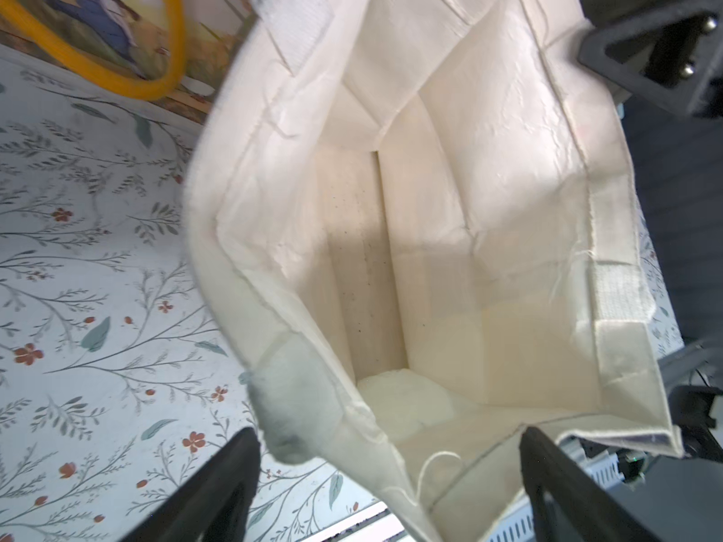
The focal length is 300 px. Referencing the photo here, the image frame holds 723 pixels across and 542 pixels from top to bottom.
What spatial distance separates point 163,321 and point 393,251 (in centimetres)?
27.0

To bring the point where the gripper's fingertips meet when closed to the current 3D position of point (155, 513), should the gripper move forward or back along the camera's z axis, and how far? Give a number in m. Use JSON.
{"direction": "back", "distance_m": 0.027}

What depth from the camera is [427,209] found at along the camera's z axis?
36.4 cm

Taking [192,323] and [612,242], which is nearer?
[612,242]

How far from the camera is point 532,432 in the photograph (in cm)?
8.5

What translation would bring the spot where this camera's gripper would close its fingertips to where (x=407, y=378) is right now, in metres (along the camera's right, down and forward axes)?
(0.048, 0.069, 0.263)

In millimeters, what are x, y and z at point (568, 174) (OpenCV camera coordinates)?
(176, -77, 241)

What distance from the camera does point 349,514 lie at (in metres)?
0.353

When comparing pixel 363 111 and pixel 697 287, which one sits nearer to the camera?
pixel 363 111

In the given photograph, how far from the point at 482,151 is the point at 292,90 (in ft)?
0.650

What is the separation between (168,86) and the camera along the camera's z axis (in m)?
0.284

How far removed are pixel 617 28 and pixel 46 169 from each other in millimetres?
502

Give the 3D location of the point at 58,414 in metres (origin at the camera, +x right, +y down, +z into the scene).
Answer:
(-0.277, 0.124, 0.308)

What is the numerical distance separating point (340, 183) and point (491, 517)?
0.375 m

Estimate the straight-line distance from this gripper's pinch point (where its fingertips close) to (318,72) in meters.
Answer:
0.175

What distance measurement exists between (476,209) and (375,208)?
0.508 ft

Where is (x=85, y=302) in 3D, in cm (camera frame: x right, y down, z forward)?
(-27.0, 2.9, 32.7)

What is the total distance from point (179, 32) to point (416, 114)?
22.2cm

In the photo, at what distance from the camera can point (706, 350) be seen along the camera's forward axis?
581 mm

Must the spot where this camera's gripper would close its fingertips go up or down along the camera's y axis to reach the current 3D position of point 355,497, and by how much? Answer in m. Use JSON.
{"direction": "down", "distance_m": 0.197}

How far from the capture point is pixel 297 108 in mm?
169

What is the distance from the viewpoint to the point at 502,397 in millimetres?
267

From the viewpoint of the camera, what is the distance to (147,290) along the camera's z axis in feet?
1.122

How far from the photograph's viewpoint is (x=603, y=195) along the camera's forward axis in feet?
0.730

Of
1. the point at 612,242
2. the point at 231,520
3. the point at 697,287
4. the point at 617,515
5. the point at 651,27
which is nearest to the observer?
the point at 617,515

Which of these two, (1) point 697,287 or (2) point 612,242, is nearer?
(2) point 612,242

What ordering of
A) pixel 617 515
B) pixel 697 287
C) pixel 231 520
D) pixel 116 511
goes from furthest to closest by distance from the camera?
pixel 697 287
pixel 116 511
pixel 231 520
pixel 617 515
